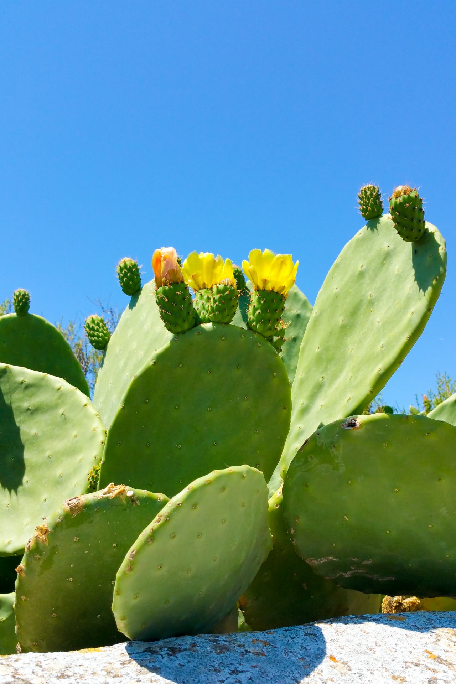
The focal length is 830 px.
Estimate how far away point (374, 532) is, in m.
1.09
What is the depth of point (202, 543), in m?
0.94
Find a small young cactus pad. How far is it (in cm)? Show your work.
Position in the image: (194, 557)
Edges: (128, 637), (261, 474)
Apparent span = sqrt((261 - 128)**2 + (637 - 474)**2) = 210 px
Real span ~ 24.0 cm
Depth = focal length * real span / apparent span = 830 * 24.0 / 210 = 94.9 cm
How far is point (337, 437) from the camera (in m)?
1.10
